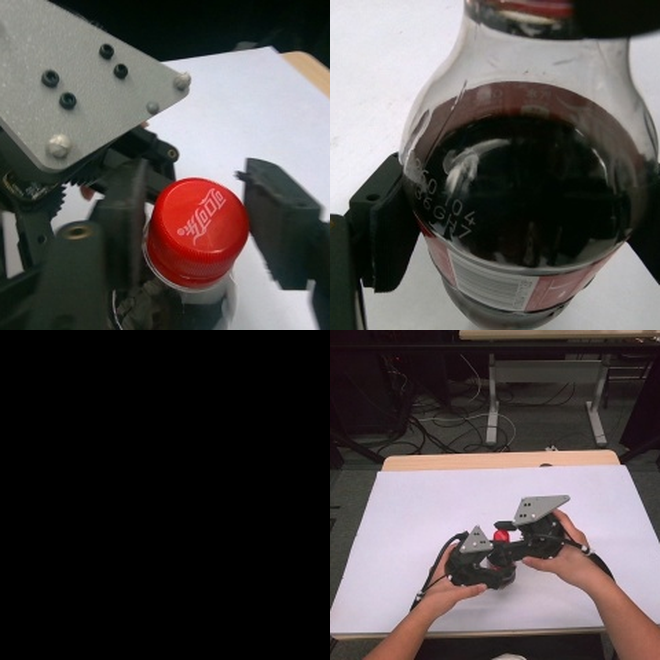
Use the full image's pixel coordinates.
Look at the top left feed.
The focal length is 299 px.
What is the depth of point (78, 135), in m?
0.083
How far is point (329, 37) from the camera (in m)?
1.376
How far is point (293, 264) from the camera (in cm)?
7.7
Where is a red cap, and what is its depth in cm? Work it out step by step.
Position in the image: (198, 231)
Edges: (169, 285), (219, 184)
Span in pixels = sqrt((219 - 169)^2 + (285 - 184)^2) = 113 px
True span ≈ 3.4 cm
Distance = focal length * true span / span in pixels = 299 * 3.4 / 113 = 9.0 cm
